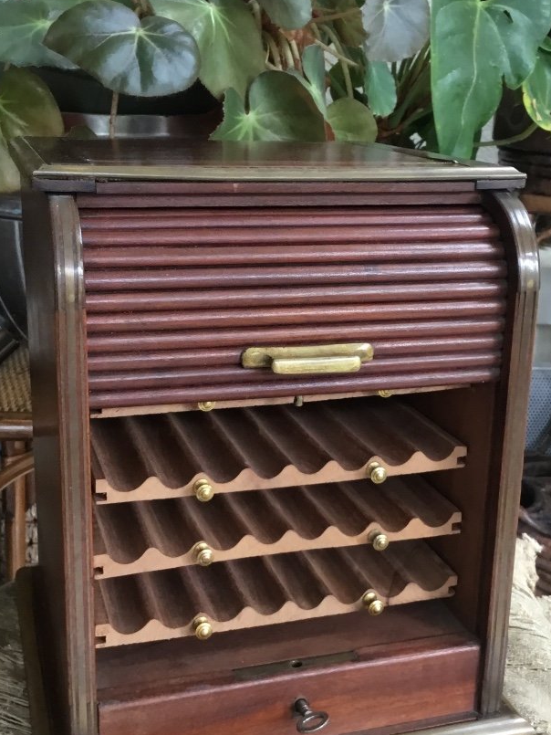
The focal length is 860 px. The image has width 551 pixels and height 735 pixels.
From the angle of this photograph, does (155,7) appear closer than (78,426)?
No

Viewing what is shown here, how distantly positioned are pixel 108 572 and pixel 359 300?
0.85ft

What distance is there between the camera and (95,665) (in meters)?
0.63

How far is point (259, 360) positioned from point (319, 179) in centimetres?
13

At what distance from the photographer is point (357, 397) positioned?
2.68 feet

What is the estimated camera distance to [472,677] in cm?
71

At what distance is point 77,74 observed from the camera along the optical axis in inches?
36.1

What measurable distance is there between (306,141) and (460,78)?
0.19 meters

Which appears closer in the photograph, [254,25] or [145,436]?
[145,436]

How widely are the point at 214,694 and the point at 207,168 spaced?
38 cm

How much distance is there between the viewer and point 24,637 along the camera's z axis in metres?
0.79

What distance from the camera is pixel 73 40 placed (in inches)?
27.6

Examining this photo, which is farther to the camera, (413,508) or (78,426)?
(413,508)

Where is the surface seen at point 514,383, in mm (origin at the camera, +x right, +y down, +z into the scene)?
(174, 11, 629)

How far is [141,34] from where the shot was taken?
28.1 inches

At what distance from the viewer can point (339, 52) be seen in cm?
97

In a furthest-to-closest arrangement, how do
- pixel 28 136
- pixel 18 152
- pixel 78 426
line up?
pixel 28 136 → pixel 18 152 → pixel 78 426

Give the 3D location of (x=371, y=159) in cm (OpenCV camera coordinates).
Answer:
(7, -16, 67)

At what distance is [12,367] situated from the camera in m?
1.15

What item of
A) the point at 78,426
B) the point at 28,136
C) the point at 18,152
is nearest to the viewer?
the point at 78,426

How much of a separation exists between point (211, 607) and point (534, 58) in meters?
0.69

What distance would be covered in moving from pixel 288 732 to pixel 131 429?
269 mm

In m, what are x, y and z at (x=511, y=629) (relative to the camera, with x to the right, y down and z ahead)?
(0.24, 0.26, 0.87)
